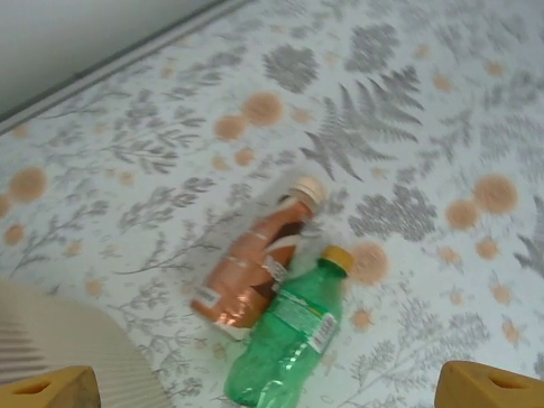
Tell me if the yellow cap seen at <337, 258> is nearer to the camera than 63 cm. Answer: Yes.
